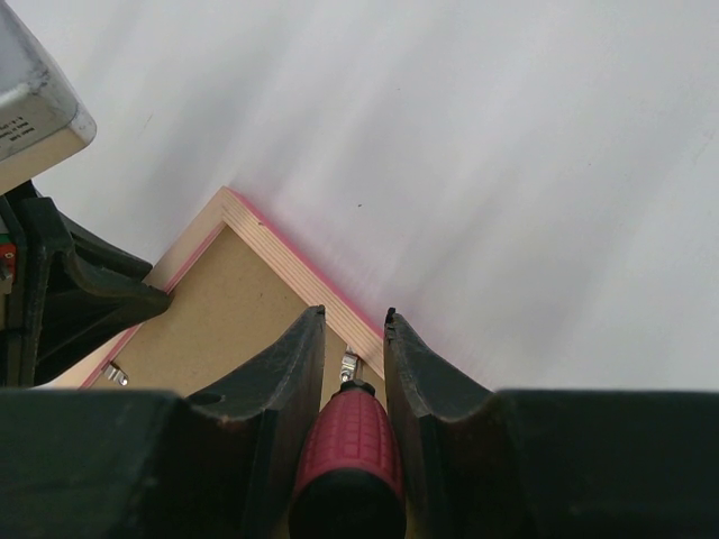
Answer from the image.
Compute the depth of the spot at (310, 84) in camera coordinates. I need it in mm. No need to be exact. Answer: Approximately 258 mm
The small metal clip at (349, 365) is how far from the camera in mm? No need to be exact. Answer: Approximately 231 mm
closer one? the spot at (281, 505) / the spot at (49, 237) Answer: The spot at (281, 505)
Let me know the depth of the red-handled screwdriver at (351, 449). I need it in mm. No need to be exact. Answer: Approximately 87 mm
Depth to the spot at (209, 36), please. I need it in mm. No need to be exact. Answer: Approximately 277 mm
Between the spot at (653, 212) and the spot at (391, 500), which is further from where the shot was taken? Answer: The spot at (653, 212)
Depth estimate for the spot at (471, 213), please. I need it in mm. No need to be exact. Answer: Approximately 231 mm
